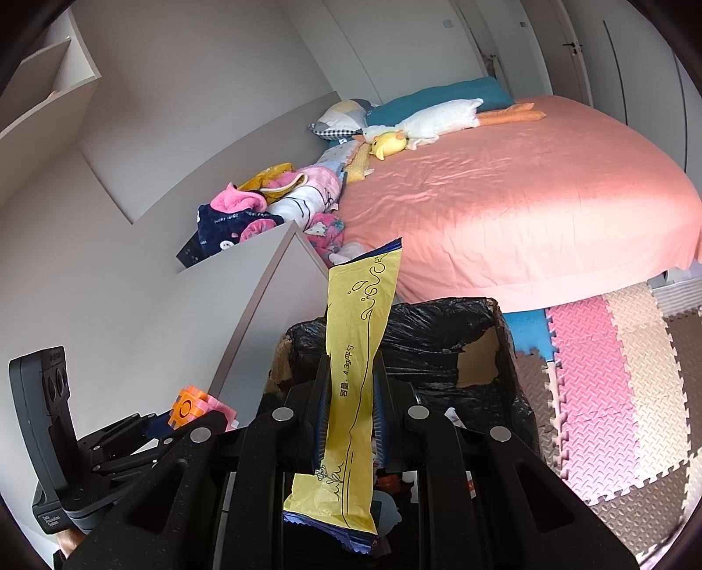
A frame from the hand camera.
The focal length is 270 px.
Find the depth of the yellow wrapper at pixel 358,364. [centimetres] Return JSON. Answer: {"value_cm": 11.0}
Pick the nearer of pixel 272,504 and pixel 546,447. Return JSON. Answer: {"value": "pixel 272,504"}
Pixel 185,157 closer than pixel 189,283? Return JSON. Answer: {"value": false}
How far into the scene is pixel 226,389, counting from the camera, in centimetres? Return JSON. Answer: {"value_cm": 29.8}
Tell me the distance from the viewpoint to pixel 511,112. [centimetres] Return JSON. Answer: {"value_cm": 102.6}
